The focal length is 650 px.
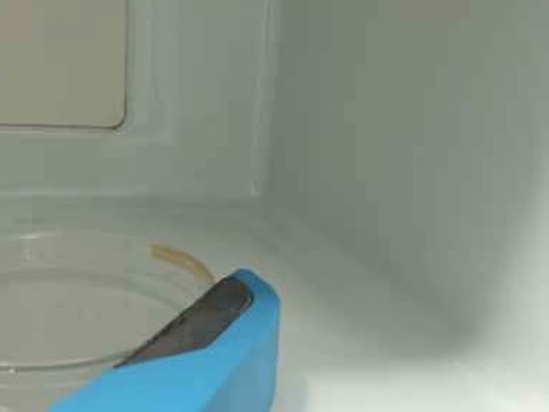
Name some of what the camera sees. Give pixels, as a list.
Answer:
- cabinet floor (356, 388)
- clear round petri dish (15, 312)

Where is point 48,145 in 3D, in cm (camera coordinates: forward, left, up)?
(33.3, 11.7, 3.1)

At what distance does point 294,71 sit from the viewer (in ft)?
1.118

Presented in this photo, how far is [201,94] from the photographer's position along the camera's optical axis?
0.348 metres

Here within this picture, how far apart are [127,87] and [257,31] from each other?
74mm

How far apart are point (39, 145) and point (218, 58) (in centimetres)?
10.3

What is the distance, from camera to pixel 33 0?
1.025 feet

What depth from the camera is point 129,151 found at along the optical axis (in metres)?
0.346

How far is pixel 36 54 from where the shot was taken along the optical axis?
0.321 meters

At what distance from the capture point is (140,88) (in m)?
0.340

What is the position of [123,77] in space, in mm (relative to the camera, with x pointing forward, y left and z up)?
(334, 78, 66)

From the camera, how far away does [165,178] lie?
0.354m

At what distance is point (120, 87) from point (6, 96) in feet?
0.185

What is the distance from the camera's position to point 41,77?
324mm
